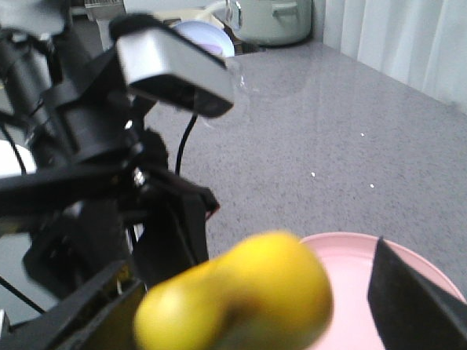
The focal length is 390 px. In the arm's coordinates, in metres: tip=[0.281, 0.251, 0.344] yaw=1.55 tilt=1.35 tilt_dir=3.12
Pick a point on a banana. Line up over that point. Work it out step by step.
Banana: pixel (257, 301)
Spot straight below the gripper: (254, 285)
Offset right in the picture ~ 0.000 m
Offset up in the picture ~ -0.020 m
Picture right, in the arm's axes = (cos(yaw), sin(yaw)) = (cos(1.55), sin(1.55)) = (0.021, 1.000)
Picture up, in the arm's axes = (-sin(yaw), cos(yaw)) = (-1.000, 0.021)
Move = offset right * picture right + offset up * picture up = 0.000 * (0.021, 1.000) + (-0.020) * (-1.000, 0.021) = (0.020, 0.000) m
New position = tip + move = (0.281, 0.251) + (0.020, 0.000) = (0.301, 0.251) m
Distance to move = sqrt(0.020**2 + 0.000**2) = 0.02000 m
Lined up already (within 0.02 m)? 0.02000 >= 0.02, so no
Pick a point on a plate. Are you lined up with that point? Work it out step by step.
Plate: pixel (349, 349)
Spot straight below the gripper: (254, 285)
Offset right in the picture ~ 0.086 m
Offset up in the picture ~ 0.127 m (as if seen from straight overhead; perspective puts the point's pixel below the landing spot)
Picture right, in the arm's axes = (cos(yaw), sin(yaw)) = (cos(1.55), sin(1.55)) = (0.021, 1.000)
Picture up, in the arm's axes = (-sin(yaw), cos(yaw)) = (-1.000, 0.021)
Move = offset right * picture right + offset up * picture up = 0.086 * (0.021, 1.000) + 0.127 * (-1.000, 0.021) = (-0.125, 0.089) m
New position = tip + move = (0.281, 0.251) + (-0.125, 0.089) = (0.156, 0.340) m
Distance to move = sqrt((-0.125)**2 + 0.089**2) = 0.153 m
Lined up (within 0.02 m)? 0.153 >= 0.02, so no
